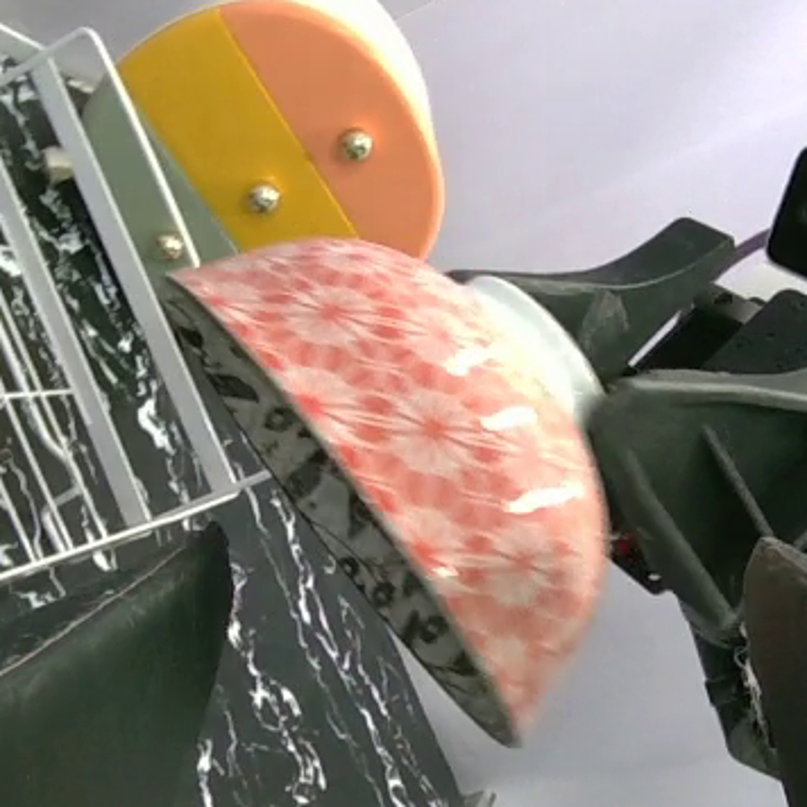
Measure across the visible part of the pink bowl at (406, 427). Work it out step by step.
True span ≈ 8.8 cm
Opposite edges: (271, 247), (575, 648)
Span in the image = √((575 − 271)² + (648 − 247)²) = 503 px
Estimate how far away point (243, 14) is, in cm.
54.8
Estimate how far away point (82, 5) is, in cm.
65.3
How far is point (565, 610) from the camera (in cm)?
15.2
